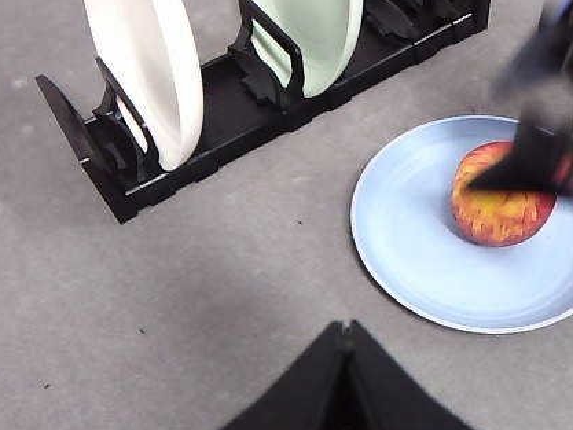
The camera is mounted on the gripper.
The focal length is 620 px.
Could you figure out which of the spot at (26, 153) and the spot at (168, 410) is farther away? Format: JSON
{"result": "spot at (26, 153)"}
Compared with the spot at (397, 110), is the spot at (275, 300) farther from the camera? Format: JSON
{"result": false}
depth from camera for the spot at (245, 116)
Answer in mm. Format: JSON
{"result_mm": 581}
